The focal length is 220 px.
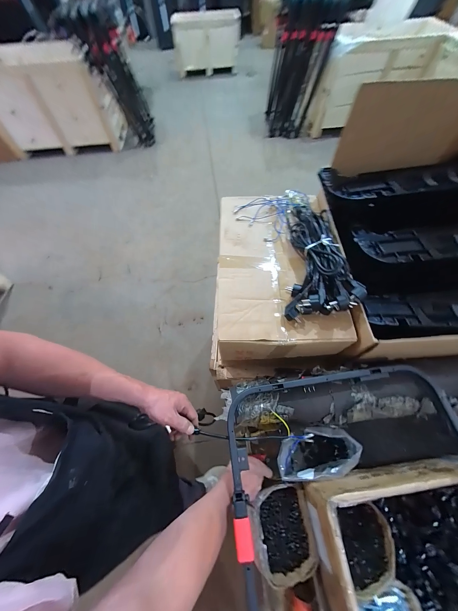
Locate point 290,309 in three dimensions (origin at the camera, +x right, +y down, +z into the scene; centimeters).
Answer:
(15.6, 1.0, 54.7)

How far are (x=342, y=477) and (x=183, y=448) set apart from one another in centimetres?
93.6

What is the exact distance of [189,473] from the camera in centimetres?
114.0

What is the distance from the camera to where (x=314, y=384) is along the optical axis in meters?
0.52

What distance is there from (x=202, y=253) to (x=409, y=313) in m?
1.57

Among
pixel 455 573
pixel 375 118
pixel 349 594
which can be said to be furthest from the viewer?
pixel 375 118

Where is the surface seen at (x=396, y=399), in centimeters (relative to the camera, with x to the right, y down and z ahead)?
(39.3, 22.1, 50.7)

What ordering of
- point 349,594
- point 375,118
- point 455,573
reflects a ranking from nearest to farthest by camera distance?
point 349,594
point 455,573
point 375,118

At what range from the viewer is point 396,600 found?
1.515 ft

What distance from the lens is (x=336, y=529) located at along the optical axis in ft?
1.41

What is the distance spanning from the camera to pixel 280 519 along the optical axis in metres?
0.55

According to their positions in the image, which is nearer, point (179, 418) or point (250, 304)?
point (179, 418)

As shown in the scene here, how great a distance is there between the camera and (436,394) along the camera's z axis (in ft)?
1.65

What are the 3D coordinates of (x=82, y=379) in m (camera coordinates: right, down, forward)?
(-0.280, 0.141, 0.413)

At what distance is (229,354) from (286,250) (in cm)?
36.6

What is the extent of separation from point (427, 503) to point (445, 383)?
0.973 feet

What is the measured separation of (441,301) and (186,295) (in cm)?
143.3

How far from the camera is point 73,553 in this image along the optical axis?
0.28 meters

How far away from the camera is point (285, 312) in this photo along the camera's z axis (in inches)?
21.82

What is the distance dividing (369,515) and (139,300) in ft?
5.51

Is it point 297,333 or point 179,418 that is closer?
point 179,418

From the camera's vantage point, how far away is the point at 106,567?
377mm
